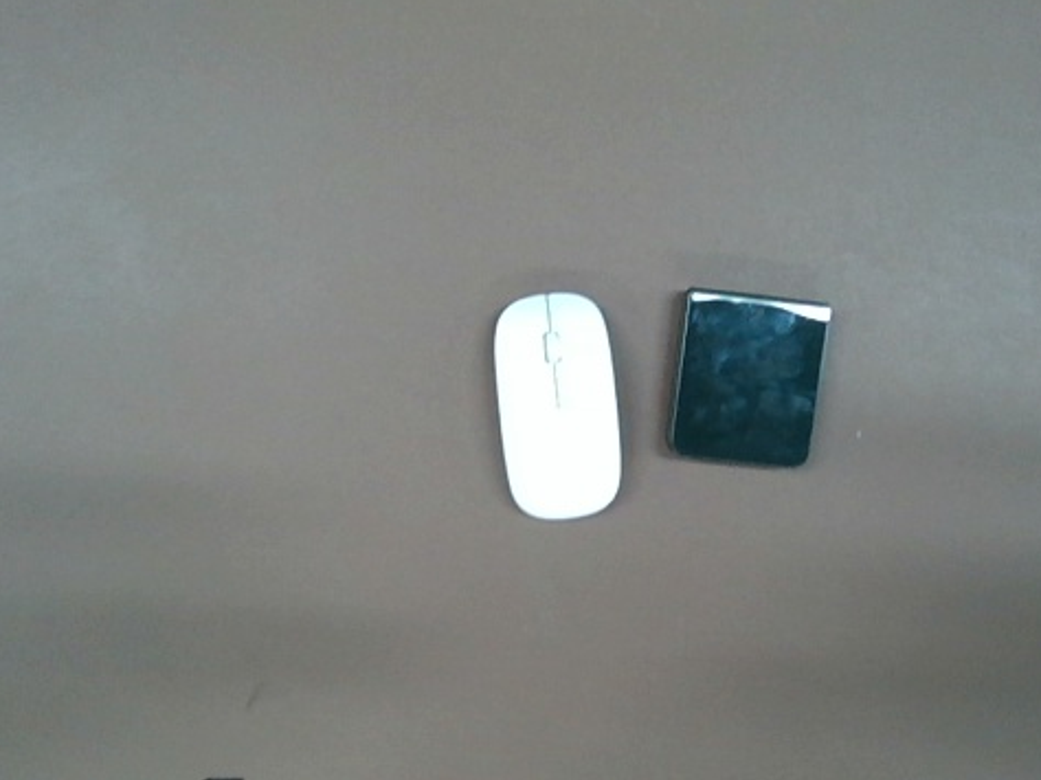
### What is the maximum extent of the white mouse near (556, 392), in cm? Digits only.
11.1

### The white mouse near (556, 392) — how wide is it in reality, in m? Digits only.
0.058

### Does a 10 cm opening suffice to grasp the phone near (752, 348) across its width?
yep

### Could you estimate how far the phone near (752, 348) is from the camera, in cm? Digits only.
42.6

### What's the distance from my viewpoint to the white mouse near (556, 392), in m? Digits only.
0.421

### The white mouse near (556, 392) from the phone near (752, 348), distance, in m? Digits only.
0.101

